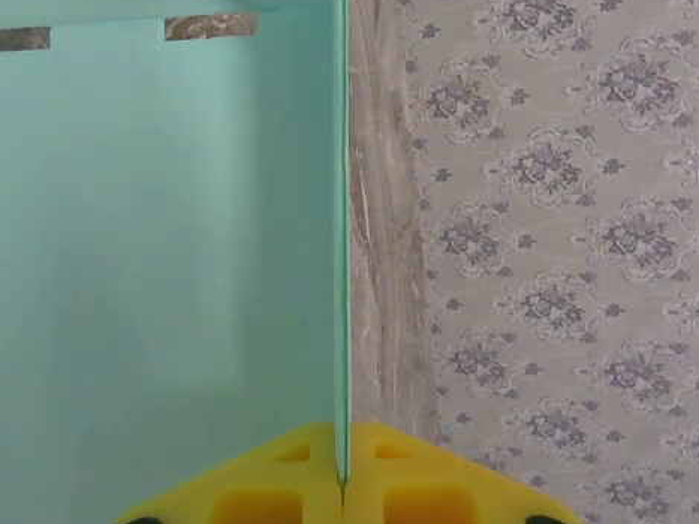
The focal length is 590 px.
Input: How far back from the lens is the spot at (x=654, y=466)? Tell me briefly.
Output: Somewhere near 504 mm.
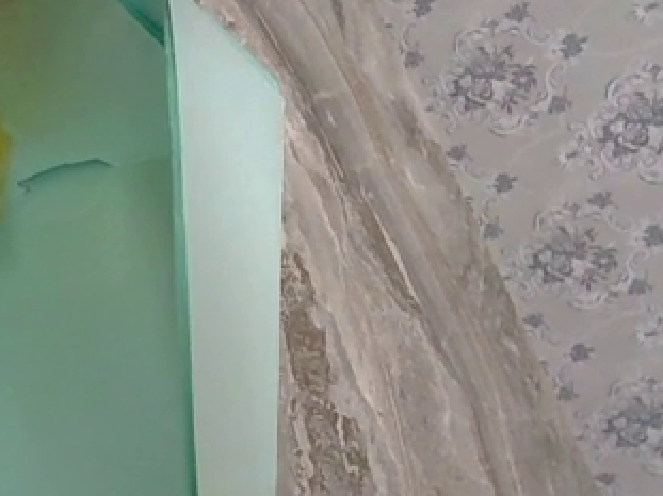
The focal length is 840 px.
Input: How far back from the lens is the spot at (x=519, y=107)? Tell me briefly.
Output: Somewhere near 505 mm.
